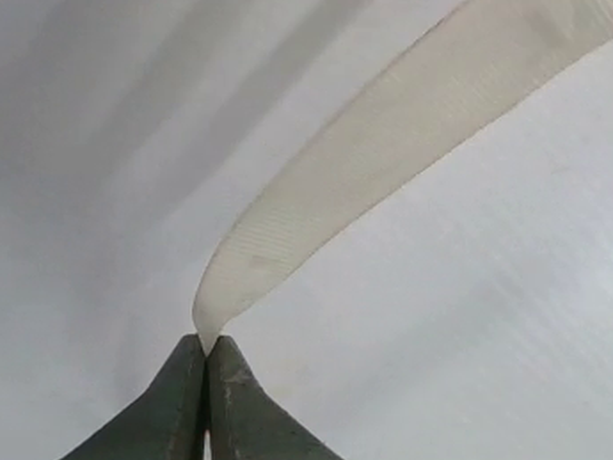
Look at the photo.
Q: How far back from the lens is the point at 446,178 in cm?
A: ~17.1 cm
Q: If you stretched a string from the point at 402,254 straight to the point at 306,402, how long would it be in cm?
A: ~5.4 cm
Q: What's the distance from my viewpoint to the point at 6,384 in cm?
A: ~19.3 cm
